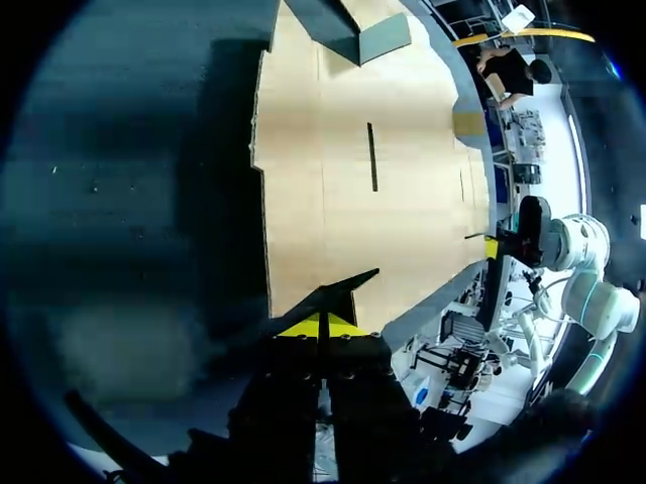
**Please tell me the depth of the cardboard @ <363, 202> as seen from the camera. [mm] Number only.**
114

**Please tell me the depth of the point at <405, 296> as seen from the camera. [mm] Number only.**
147

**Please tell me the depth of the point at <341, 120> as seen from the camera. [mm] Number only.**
100

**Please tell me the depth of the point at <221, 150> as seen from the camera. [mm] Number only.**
71

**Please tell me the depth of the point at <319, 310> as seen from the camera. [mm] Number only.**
103

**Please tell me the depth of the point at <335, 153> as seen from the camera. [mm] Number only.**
100

